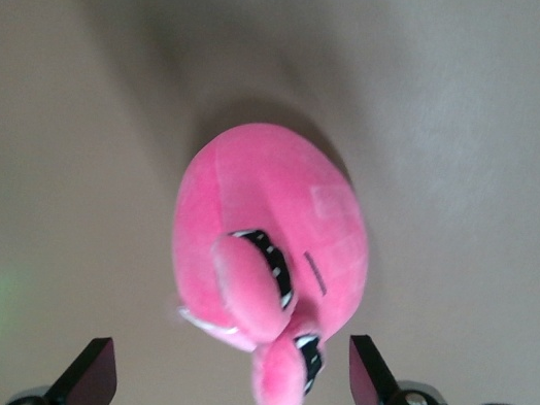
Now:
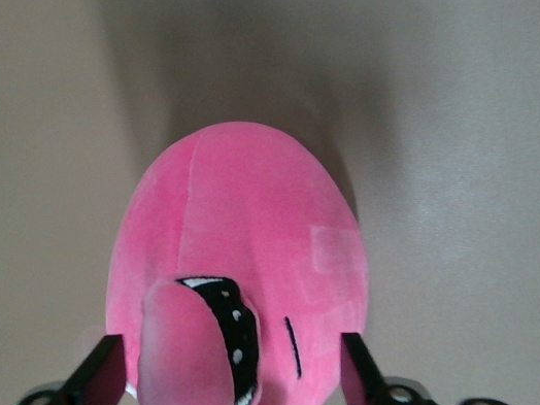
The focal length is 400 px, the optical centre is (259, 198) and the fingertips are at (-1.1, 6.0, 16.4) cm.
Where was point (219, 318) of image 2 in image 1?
[260, 250]
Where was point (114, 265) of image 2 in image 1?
[177, 246]
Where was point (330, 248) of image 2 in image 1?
[327, 200]
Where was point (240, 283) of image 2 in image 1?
[268, 233]
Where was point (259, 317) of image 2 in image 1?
[285, 253]
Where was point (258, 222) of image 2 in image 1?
[271, 191]
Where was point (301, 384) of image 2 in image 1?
[327, 299]
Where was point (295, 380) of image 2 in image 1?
[322, 296]
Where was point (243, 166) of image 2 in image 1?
[253, 155]
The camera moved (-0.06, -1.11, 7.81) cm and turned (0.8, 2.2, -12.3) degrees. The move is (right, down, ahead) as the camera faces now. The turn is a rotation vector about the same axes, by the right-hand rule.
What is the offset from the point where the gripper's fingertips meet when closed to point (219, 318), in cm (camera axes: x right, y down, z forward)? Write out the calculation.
In image 1: (260, 250)
Lens distortion: small
Without the rotation = (260, 250) rotated by (-0.8, -2.2, 12.3) degrees = (233, 253)
Disparity in y = 253 - 318 = -65 px
Pixels from centre = 253 - 198 = 55 px
Depth = (focal length * move down - pixels from centre * move ahead) / disparity = (400 * (-1.11) - 55 * 7.81) / (-65) = (-444 - 429.55) / (-65) = -873.55 / (-65) = 13.4 cm
Right of the camera = (x - centre x) * depth / focal length = (219 - 259) * 13.4 / 400 = -1.3 cm
Down from the camera = (y - centre y) * depth / focal length = (318 - 198) * 13.4 / 400 = 4.0 cm
Offset = (right, down, depth) - fingertips = (-1.3, 4.0, 13.4) - (-1.1, 6.0, 16.4) = (-0.2, -2.0, -3.0) cm
Is that point where the fingertips would close? no
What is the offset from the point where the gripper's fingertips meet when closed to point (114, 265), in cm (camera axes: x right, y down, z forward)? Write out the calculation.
In image 1: (177, 246)
Lens distortion: small
Without the rotation = (177, 246) rotated by (-0.8, -2.2, 12.3) degrees = (152, 232)
Disparity in x = 152 - 114 = 38 px
Pixels from centre = 152 - 259 = -107 px
Depth = (focal length * move right - pixels from centre * move ahead) / disparity = (400 * (-0.06) - (-107) * 7.81) / 38 = (-24 - (-835.67)) / 38 = 811.67 / 38 = 21.4 cm
Right of the camera = (x - centre x) * depth / focal length = (114 - 259) * 21.4 / 400 = -7.8 cm
Down from the camera = (y - centre y) * depth / focal length = (265 - 198) * 21.4 / 400 = 3.6 cm
Offset = (right, down, depth) - fingertips = (-7.8, 3.6, 21.4) - (-1.1, 6.0, 16.4) = (-6.7, -2.4, 5.0) cm
Is that point where the fingertips would close? no
